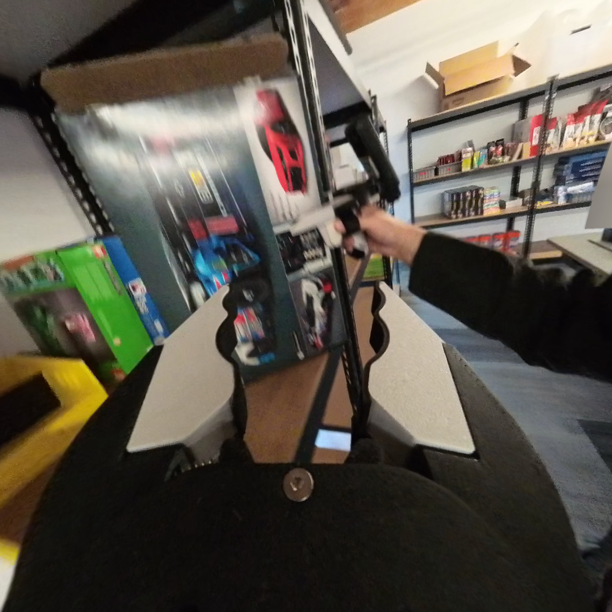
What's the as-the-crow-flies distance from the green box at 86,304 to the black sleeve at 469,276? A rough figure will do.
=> roughly 61 centimetres
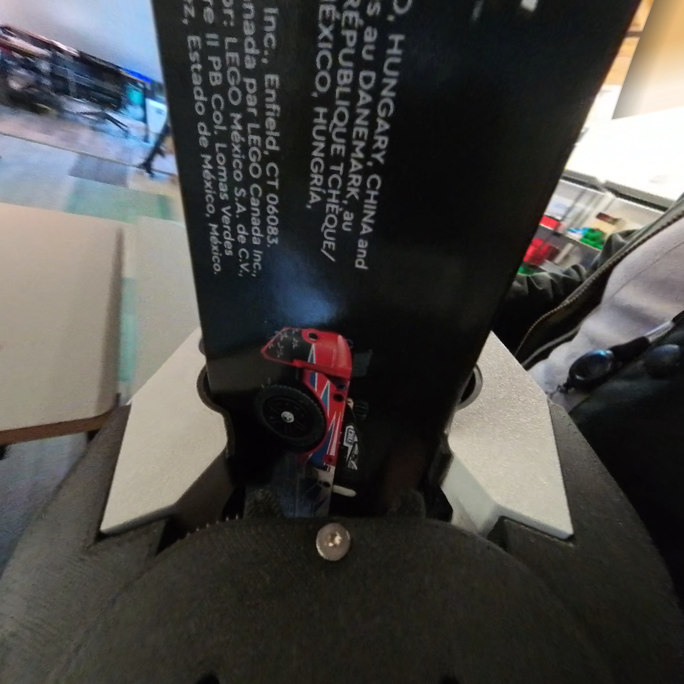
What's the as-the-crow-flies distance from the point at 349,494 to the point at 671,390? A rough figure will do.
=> roughly 28 centimetres
